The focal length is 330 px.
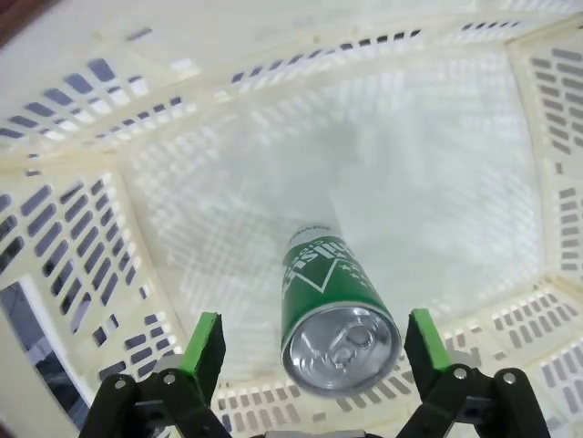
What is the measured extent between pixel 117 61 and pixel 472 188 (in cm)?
26.2

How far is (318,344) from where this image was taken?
132 millimetres

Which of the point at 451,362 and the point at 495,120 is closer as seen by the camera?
the point at 451,362

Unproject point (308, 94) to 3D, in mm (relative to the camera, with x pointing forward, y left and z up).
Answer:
(230, -13, 96)

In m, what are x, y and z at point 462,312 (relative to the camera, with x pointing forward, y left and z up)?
(0.271, -0.159, -0.081)

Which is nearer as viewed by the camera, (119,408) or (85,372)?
(119,408)

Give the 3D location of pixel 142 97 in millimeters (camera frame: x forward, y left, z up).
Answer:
(145, 74, 64)

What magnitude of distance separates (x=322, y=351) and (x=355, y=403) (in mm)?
123

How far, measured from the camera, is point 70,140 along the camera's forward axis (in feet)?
0.513

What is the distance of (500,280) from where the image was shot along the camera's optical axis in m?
0.264

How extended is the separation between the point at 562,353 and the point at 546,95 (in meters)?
0.205

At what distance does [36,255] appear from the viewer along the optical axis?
0.457ft

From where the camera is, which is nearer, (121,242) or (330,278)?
(330,278)

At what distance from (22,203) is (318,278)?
0.162 metres

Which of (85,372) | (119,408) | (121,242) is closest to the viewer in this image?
(119,408)

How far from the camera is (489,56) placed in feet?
0.716

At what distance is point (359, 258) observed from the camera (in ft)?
0.854

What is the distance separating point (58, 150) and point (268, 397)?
247 mm

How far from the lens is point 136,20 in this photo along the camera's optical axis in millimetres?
72

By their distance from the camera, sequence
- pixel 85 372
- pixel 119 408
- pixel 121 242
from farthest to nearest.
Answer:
pixel 121 242 → pixel 85 372 → pixel 119 408

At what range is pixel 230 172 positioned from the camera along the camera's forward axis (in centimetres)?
24.5

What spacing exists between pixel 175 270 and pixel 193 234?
0.121 feet

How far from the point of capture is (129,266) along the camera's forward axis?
232mm
